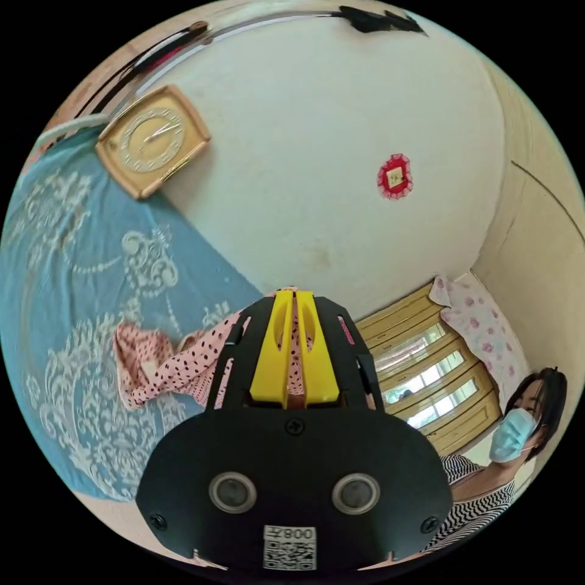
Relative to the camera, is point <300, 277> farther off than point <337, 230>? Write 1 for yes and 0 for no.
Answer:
1
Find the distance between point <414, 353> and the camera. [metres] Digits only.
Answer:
1.67
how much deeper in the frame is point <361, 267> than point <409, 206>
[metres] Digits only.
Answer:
0.44
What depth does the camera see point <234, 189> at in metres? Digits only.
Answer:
0.71
